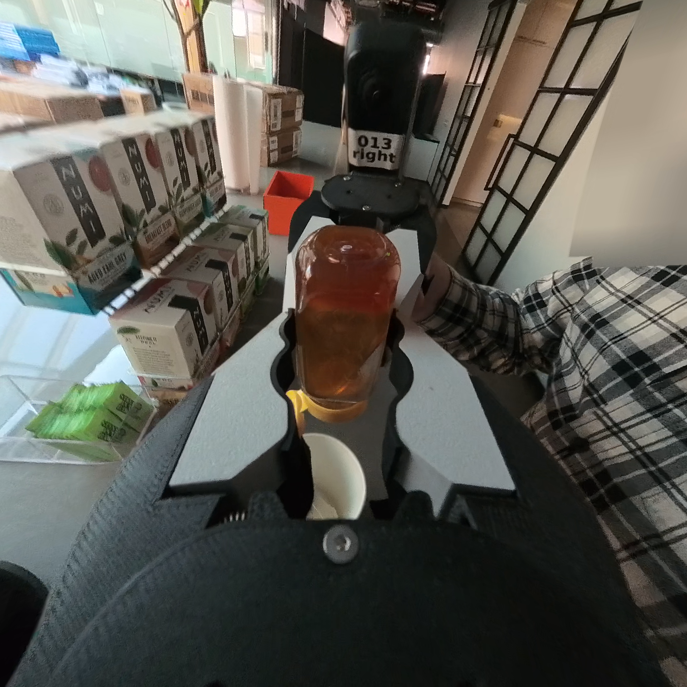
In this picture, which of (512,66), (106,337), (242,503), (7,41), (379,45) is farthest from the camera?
(512,66)

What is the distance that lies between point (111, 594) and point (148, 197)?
41.2cm

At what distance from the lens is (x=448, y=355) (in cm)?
10.1

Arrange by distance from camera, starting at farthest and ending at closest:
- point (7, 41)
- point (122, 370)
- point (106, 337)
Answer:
point (7, 41)
point (106, 337)
point (122, 370)

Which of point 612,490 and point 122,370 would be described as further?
point 122,370

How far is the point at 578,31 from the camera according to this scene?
2250 mm

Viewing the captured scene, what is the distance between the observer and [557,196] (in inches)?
86.84

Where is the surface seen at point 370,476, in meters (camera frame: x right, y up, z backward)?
(0.034, -0.169, -0.366)

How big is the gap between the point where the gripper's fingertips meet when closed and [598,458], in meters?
0.227

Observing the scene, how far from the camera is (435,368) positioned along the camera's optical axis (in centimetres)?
9.6

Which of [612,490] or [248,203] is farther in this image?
[248,203]

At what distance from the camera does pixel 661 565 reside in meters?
0.170

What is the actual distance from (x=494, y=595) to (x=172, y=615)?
0.155 feet

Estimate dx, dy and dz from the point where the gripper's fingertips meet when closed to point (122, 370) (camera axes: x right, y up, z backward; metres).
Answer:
(-0.317, -0.055, -0.261)

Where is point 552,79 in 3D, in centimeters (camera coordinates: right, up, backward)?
(179.2, 225.8, -247.0)

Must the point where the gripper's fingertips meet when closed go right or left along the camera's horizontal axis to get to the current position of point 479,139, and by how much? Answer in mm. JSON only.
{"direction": "right", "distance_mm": 2054}

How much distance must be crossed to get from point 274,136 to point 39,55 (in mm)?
3499

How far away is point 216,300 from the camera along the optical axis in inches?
15.22

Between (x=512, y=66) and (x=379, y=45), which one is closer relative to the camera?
(x=379, y=45)

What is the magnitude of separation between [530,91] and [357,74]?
5356 mm

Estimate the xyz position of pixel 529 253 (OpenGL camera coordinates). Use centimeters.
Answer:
(155.8, 75.6, -242.0)

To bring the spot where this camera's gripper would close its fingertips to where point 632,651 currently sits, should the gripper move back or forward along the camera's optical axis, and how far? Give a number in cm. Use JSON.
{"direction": "back", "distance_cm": 11.0}

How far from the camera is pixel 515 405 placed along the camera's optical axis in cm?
194.7

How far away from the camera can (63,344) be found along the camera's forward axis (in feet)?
1.460

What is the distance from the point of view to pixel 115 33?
4.109 m

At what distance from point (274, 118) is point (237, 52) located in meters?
4.786

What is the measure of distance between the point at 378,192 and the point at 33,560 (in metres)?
0.440
